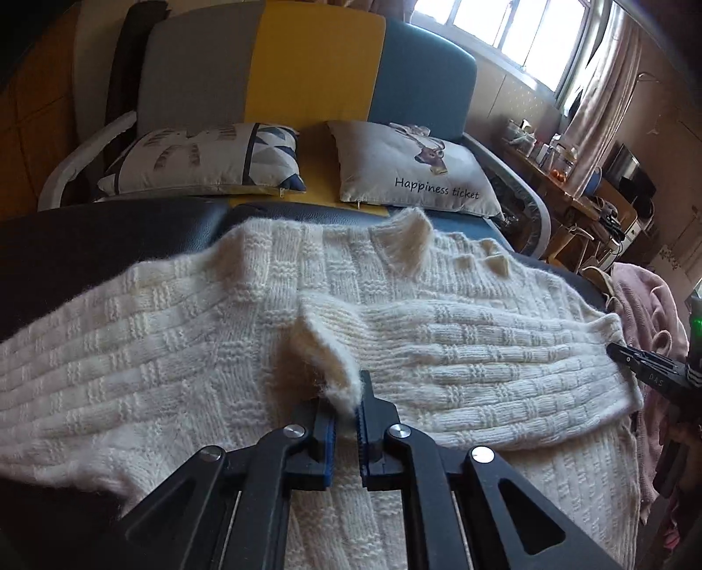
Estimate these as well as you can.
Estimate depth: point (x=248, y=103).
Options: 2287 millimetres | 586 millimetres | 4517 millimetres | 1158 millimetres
586 millimetres
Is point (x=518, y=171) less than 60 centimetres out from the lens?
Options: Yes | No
No
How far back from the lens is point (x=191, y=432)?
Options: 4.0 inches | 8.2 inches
4.0 inches
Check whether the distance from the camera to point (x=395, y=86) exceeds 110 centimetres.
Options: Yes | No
No
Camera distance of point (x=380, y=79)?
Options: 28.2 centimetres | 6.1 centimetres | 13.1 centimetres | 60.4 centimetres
60.4 centimetres
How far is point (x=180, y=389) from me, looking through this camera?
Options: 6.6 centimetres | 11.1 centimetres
11.1 centimetres
